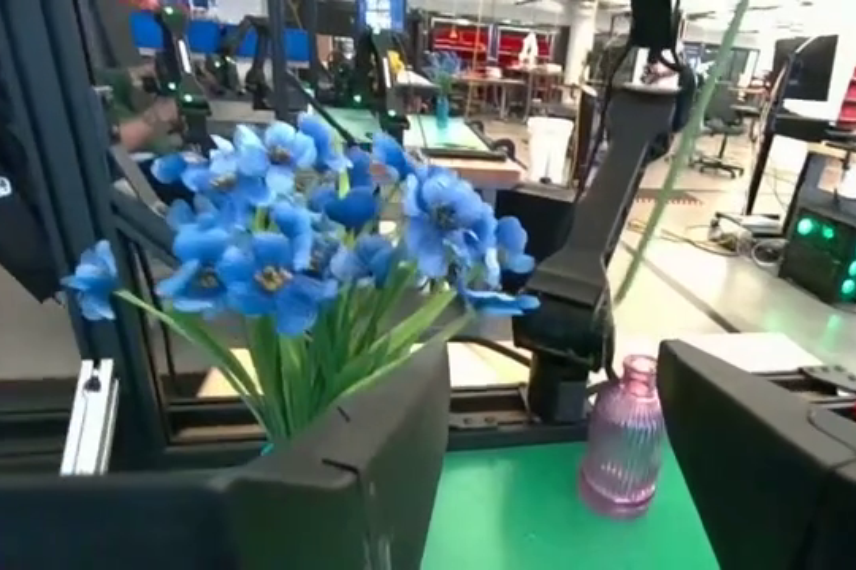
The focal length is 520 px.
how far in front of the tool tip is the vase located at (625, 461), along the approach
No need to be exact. about 23 centimetres
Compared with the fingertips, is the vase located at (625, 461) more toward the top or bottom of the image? bottom
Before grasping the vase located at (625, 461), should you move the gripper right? yes
